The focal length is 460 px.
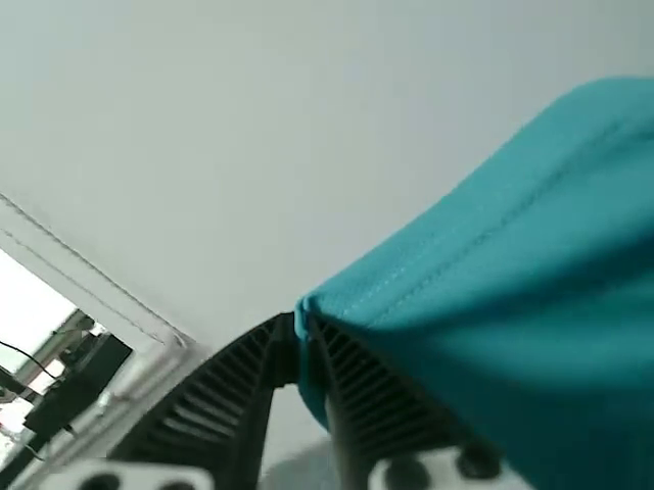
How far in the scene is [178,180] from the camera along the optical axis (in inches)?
20.80

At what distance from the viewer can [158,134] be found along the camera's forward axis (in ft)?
1.661

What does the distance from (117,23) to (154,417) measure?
48.2 centimetres

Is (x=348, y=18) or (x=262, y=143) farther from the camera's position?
(x=262, y=143)

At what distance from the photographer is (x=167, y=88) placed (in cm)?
48.1

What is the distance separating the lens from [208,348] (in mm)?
642

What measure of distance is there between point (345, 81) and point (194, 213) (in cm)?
23.4

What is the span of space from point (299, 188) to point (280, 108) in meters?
0.087

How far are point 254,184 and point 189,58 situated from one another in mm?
141

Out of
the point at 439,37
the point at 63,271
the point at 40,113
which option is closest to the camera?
the point at 439,37

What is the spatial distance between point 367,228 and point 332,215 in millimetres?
42

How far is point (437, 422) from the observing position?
87mm

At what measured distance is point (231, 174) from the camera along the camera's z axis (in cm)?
51.5

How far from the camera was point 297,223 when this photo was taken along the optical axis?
0.532m

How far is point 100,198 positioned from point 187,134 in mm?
147

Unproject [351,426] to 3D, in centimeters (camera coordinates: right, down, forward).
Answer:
(0.5, 3.5, 8.9)

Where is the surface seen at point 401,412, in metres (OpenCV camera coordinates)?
(0.015, 0.033, 0.090)

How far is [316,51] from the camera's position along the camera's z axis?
0.440 metres

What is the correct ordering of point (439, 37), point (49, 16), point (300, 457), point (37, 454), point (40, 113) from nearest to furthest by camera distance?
point (439, 37) < point (49, 16) < point (40, 113) < point (300, 457) < point (37, 454)

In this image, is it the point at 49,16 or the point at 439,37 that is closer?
the point at 439,37

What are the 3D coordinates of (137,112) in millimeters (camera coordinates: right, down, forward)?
(-202, -144, 498)

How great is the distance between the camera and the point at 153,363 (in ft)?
2.054
